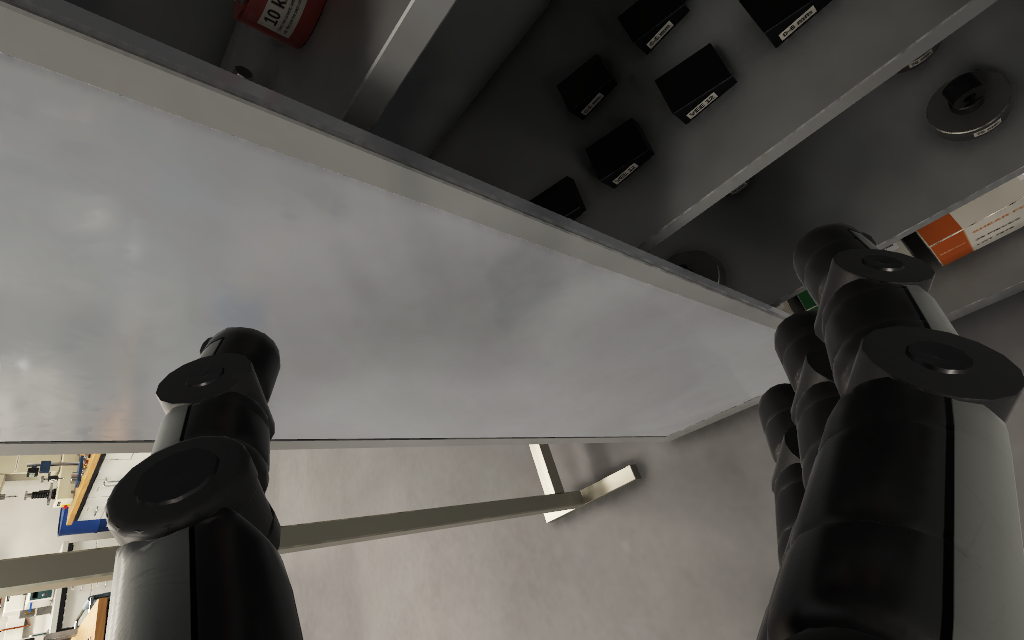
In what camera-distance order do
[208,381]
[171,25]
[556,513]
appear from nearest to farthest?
[208,381]
[171,25]
[556,513]

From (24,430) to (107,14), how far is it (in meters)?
0.463

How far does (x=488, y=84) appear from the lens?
0.764m

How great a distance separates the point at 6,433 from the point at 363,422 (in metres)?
0.332

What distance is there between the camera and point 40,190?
0.256m

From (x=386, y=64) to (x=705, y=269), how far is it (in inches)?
25.71

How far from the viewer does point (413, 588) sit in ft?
6.689

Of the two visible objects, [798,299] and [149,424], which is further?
[798,299]

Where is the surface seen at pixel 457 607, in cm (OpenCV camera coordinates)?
(-19.8, 104.2, 182.9)

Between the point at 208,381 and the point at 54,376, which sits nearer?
the point at 208,381

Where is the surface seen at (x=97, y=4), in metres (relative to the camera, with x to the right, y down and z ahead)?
(-0.463, -0.352, 0.564)

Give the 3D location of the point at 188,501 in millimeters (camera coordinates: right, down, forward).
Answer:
(-52, 29, 81)

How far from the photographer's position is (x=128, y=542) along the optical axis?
78 millimetres

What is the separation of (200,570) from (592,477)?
4.932ft

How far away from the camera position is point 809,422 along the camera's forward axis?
0.322 ft

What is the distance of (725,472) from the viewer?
3.955ft

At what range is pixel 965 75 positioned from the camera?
0.570 meters

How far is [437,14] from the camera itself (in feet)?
0.878

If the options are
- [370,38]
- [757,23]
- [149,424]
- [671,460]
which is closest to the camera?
[370,38]

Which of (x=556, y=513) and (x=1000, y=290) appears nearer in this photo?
(x=1000, y=290)

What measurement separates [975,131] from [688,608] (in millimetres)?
1120

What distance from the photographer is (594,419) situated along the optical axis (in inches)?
36.68

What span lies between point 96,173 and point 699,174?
0.454 metres
